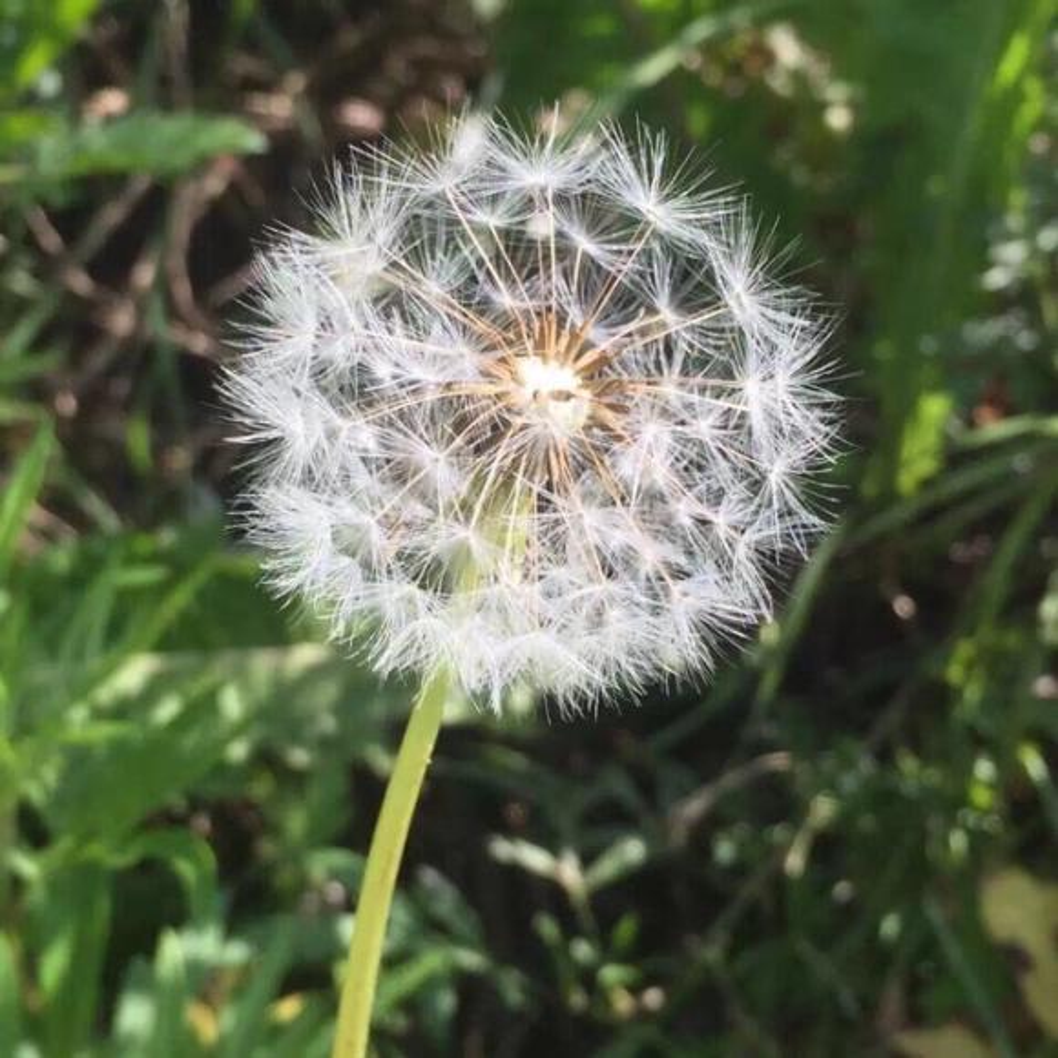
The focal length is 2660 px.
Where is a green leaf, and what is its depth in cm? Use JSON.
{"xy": [143, 146], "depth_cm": 32.1}
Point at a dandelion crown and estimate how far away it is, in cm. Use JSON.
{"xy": [529, 414], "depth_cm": 19.6}
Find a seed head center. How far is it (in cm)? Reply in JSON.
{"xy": [551, 393], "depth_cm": 19.8}
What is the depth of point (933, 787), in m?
0.325
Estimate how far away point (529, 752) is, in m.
0.353
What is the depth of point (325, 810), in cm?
32.5
